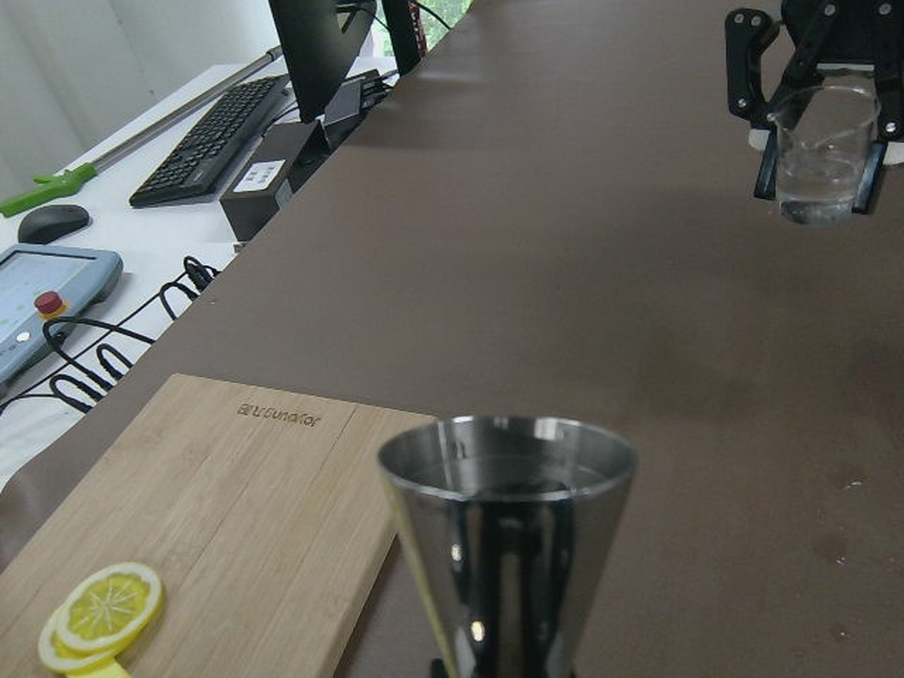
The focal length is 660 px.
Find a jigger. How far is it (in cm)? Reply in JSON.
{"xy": [506, 502], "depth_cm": 9.5}
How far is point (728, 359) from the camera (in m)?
0.470
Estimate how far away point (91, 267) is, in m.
0.871
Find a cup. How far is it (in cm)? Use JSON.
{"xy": [817, 180], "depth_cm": 32.9}
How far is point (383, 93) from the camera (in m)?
1.094
